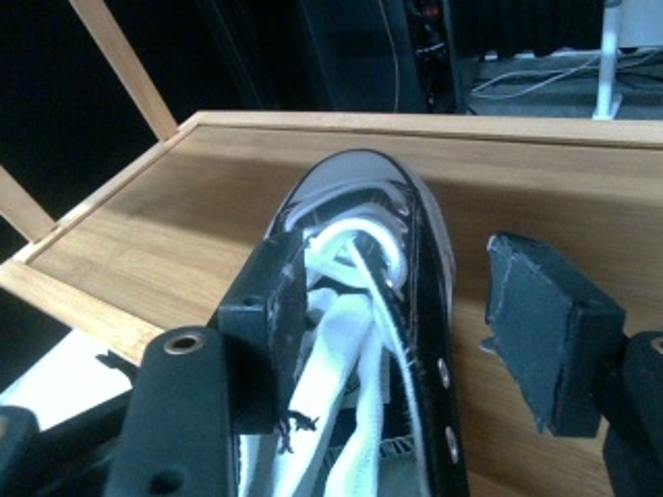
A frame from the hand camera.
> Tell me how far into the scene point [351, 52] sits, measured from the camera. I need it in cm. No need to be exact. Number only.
135
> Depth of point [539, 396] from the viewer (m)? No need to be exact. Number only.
0.08
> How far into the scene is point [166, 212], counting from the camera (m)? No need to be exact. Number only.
0.33
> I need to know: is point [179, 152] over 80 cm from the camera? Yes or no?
No.
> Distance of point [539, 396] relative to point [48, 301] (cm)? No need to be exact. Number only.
30
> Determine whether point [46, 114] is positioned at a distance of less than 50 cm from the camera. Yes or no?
No.
